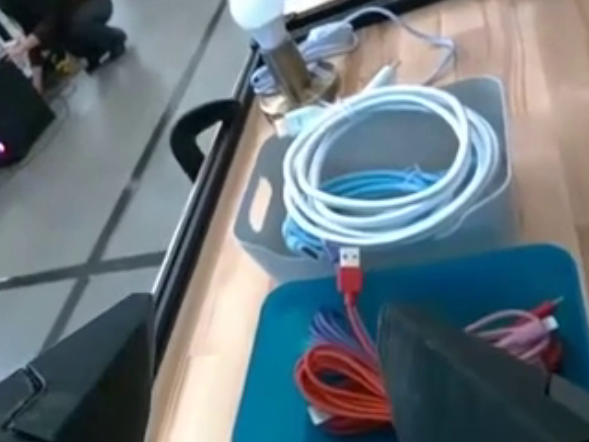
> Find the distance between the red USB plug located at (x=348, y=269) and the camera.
About 384 millimeters.
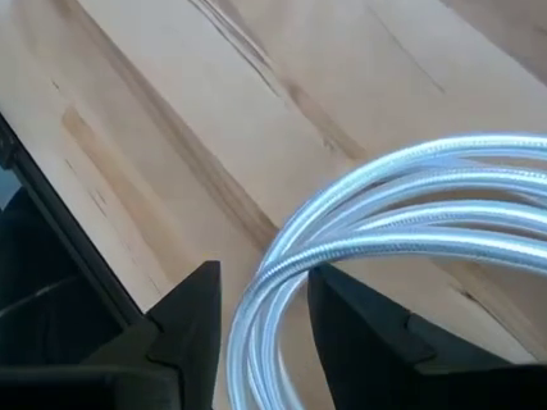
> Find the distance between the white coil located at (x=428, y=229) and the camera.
About 119 millimeters.
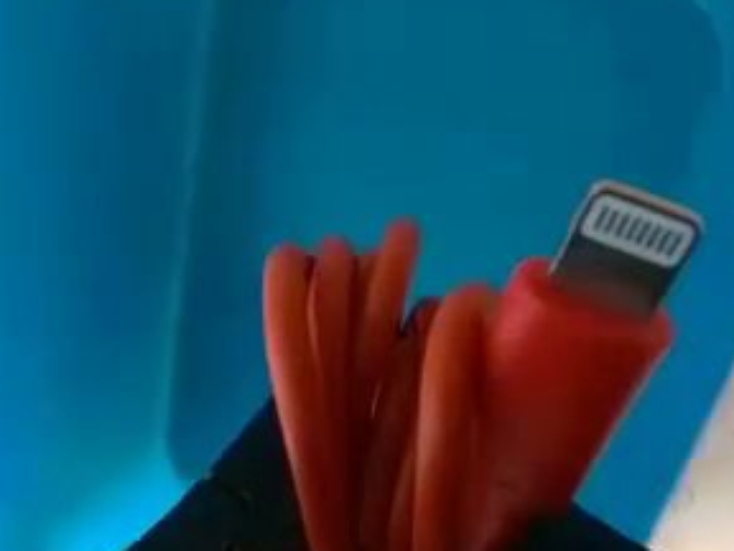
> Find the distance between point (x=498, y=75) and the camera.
About 179 millimeters.
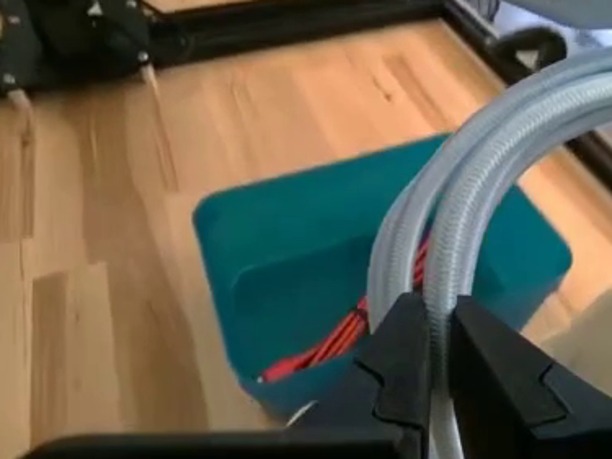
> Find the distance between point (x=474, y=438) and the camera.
About 77 millimeters.
